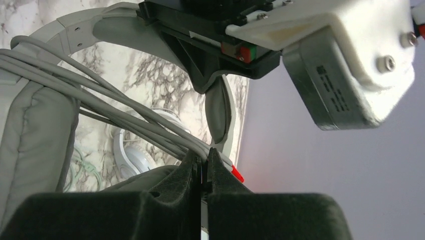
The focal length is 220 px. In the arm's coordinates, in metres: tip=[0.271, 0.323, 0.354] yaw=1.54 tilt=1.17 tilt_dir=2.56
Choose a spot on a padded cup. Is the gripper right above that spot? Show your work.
Padded cup: pixel (30, 135)
Spot straight below the gripper: (56, 137)
Error right in the image ≈ -0.082 m
Error up in the image ≈ 0.011 m
Image right, in the arm's axes = (cos(yaw), sin(yaw)) = (cos(1.54), sin(1.54)) = (0.031, 1.000)
Image up, in the arm's axes = (-sin(yaw), cos(yaw)) = (-1.000, 0.031)
Move = error right * image right + error up * image up = -0.082 * (0.031, 1.000) + 0.011 * (-1.000, 0.031) = (-0.014, -0.082) m
Target = tip + move = (0.271, 0.323) + (-0.014, -0.082) = (0.257, 0.241) m
Distance to move = sqrt((-0.014)^2 + (-0.082)^2) = 0.083 m
Lined up (within 0.02 m)? 0.083 >= 0.02, so no
